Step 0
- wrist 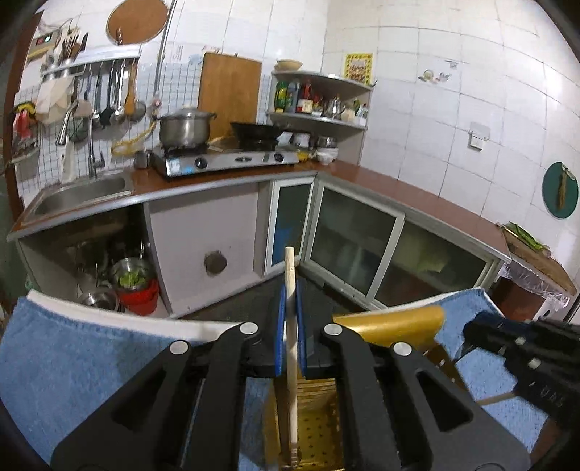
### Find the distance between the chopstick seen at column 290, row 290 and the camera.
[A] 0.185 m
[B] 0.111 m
B

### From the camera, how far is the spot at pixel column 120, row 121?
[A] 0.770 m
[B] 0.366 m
A

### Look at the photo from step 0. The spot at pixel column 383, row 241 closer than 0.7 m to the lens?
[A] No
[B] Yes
A

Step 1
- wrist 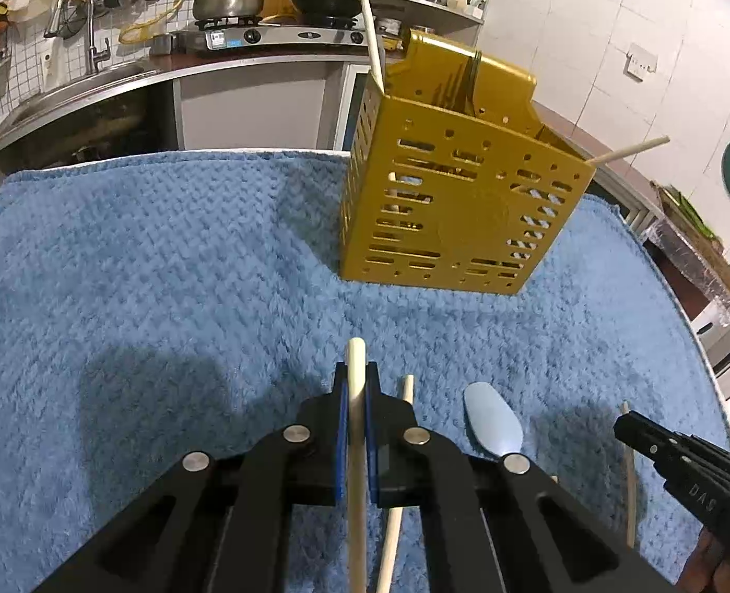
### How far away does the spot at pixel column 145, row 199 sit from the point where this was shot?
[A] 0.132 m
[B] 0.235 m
B

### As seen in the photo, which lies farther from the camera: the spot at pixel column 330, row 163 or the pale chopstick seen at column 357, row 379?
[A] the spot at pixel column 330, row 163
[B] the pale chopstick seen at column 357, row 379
A

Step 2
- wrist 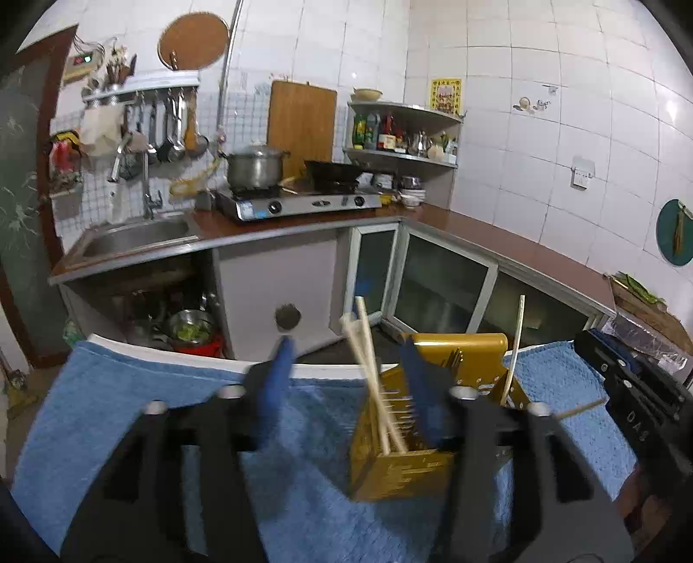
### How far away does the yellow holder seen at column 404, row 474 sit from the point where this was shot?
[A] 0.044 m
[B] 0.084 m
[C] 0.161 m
C

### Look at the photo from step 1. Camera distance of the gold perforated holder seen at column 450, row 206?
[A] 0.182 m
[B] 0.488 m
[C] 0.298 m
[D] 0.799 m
A

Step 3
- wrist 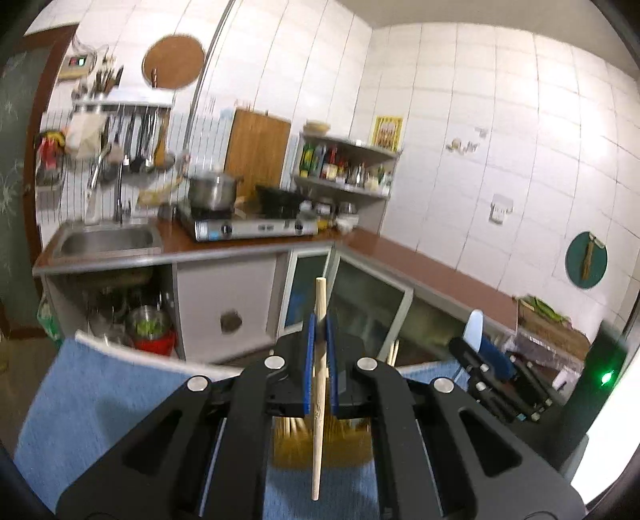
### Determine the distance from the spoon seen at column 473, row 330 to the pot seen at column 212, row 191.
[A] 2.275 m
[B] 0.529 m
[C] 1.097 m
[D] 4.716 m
C

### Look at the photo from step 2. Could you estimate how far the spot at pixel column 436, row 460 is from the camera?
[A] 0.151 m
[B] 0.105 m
A

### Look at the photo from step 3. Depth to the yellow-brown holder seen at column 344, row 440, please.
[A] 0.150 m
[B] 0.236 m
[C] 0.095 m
B

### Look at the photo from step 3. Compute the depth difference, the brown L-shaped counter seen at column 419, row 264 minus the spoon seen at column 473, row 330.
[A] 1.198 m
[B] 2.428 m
A

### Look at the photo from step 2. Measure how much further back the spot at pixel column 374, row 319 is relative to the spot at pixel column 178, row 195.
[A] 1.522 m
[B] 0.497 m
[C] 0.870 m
B

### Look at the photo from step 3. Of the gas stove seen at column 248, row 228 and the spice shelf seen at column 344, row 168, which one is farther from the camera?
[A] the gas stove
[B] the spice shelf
B

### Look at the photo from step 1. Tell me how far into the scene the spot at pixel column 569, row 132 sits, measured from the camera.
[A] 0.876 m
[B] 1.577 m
A

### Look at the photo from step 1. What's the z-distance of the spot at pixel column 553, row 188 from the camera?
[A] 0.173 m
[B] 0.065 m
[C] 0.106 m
A

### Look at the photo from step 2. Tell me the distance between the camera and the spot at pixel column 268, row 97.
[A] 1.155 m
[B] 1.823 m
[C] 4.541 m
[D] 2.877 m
A

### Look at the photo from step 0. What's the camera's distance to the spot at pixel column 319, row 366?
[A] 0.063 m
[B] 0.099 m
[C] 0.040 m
A

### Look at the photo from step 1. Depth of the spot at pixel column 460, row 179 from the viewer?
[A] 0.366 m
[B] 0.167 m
B

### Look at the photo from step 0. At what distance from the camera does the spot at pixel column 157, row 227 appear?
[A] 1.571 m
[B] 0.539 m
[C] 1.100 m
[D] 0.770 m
D

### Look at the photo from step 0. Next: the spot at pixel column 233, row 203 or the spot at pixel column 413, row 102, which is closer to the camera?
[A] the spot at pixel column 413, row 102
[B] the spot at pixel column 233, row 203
B

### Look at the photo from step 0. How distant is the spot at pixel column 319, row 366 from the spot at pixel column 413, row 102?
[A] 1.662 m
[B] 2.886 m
A

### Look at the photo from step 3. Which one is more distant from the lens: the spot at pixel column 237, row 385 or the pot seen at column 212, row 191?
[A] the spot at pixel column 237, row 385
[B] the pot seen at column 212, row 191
B

